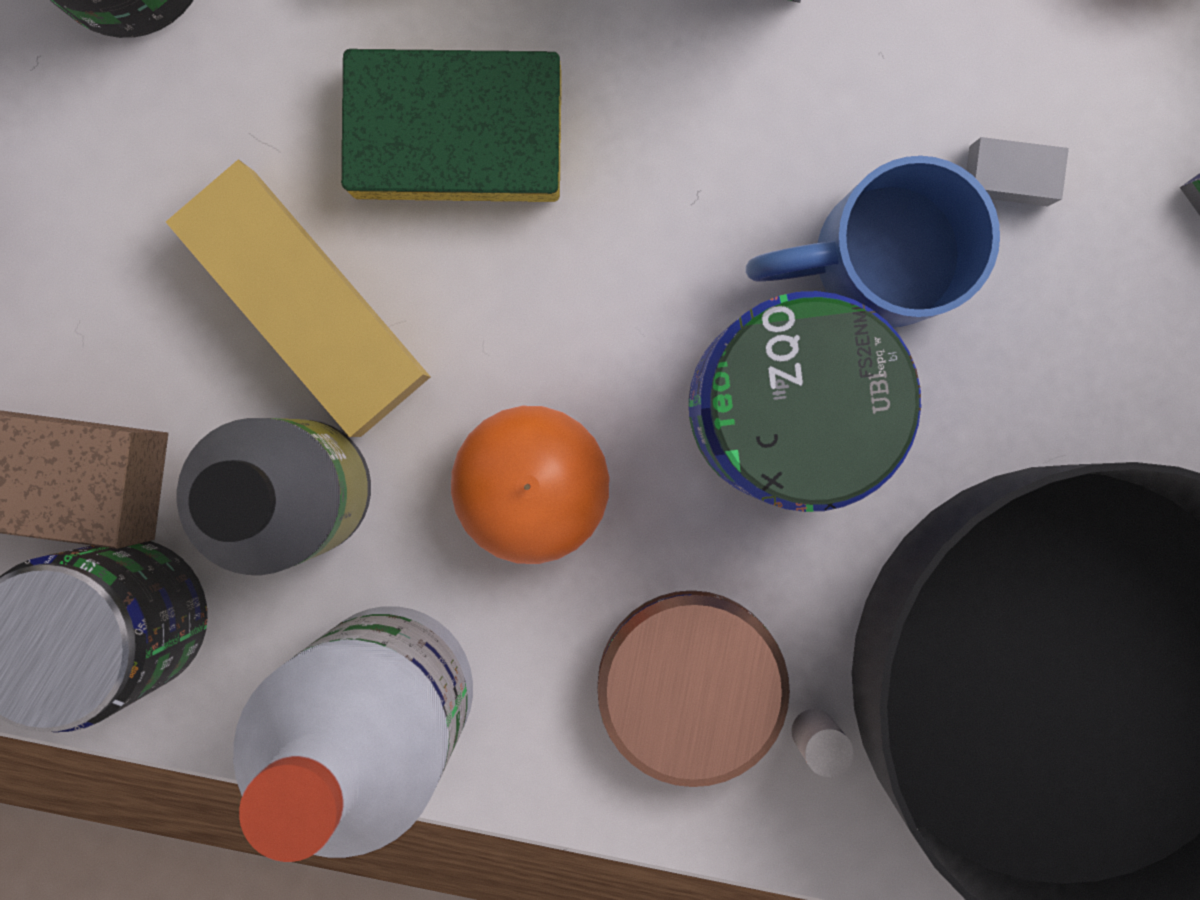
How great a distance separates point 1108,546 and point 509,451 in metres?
0.28

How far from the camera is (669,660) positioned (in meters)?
0.89

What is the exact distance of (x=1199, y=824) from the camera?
918mm

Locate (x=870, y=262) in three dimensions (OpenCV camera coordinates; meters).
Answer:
(0.123, -0.085, 0.916)

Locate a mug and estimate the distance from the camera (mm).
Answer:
[900, 242], 916 mm

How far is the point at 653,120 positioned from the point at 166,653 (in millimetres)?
322

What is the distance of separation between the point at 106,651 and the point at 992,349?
0.42 metres

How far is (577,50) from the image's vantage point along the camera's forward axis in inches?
36.19

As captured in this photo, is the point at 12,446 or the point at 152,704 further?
the point at 152,704

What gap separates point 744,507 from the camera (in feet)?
3.02

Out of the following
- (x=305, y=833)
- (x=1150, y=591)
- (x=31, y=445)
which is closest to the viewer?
(x=305, y=833)

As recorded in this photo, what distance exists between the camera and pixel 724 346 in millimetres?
799

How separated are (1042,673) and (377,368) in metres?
0.33

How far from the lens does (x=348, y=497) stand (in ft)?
2.75

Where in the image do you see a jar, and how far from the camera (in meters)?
(94, 632), 0.773 meters

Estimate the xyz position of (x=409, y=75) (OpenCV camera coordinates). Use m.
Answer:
(-0.083, -0.164, 0.881)

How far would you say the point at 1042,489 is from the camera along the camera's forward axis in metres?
0.92

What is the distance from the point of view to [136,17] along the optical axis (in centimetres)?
88.2

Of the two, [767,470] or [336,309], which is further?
[336,309]
